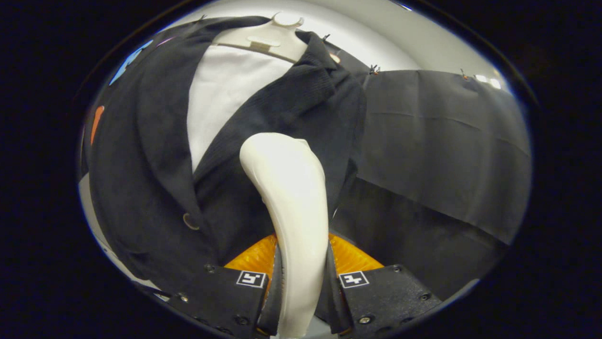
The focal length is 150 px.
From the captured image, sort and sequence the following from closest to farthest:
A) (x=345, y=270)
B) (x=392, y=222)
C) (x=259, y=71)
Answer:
(x=345, y=270), (x=259, y=71), (x=392, y=222)

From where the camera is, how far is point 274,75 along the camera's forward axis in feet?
0.45

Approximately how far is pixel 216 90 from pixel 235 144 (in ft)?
0.25

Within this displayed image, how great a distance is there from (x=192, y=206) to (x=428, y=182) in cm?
60.6

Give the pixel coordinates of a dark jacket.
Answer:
[160,155]

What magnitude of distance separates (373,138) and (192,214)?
715mm

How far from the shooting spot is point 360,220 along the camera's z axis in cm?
67.6

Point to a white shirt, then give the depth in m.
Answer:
[221, 93], 0.121 m

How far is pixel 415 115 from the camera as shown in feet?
1.49

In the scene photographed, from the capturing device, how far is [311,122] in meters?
0.16

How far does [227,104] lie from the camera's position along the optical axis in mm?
124

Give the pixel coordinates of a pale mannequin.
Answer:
[278, 34]

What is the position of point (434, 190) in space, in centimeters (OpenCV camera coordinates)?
(44.9, 8.0, 36.5)

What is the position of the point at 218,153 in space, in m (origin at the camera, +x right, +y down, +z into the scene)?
(-0.071, -0.016, 0.118)

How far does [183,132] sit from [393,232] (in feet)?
2.35

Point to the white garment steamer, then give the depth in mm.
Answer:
[293, 208], 104 mm

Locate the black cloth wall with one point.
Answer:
[440, 151]

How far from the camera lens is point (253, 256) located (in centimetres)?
8.9

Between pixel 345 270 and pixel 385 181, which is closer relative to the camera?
pixel 345 270

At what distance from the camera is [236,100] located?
0.13m

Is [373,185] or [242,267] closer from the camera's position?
[242,267]

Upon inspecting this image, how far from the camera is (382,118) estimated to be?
0.60 metres
